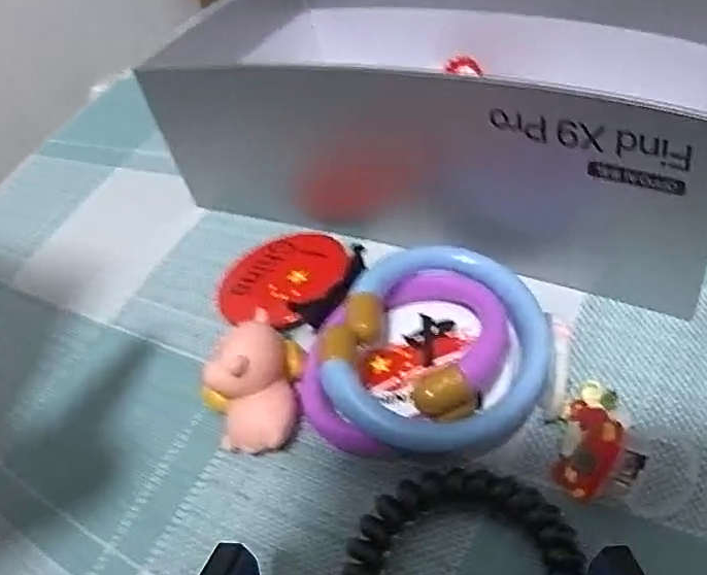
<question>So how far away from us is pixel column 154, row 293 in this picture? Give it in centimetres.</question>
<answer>21.2 centimetres</answer>
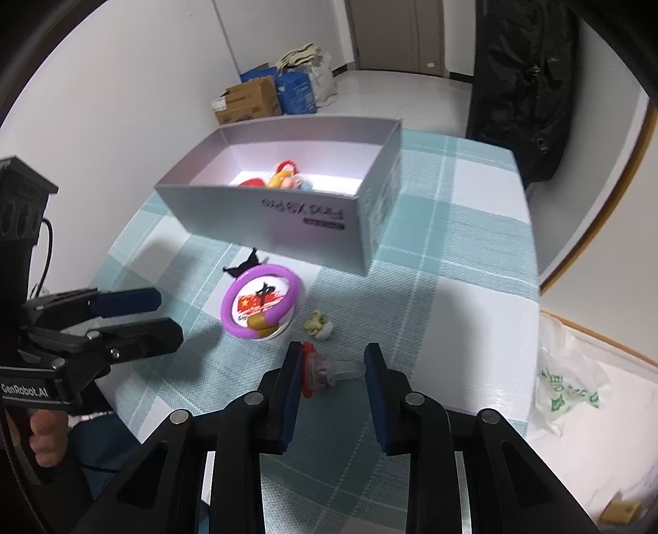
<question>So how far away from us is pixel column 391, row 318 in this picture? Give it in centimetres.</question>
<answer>14.0 centimetres</answer>
